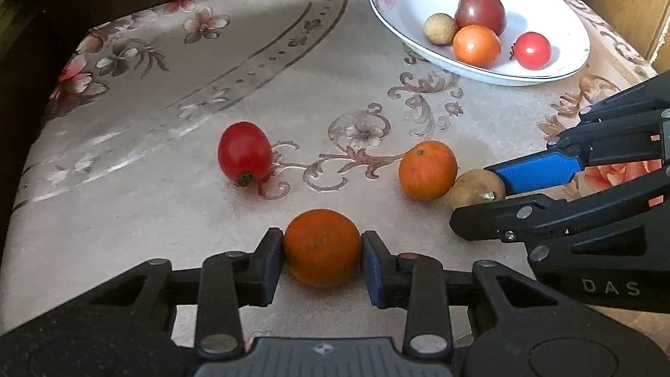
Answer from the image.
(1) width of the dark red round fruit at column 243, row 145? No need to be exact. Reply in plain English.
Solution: I'd put it at 1 inch.
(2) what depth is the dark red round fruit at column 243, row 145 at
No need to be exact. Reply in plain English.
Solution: The camera is 7 inches from the dark red round fruit at column 243, row 145.
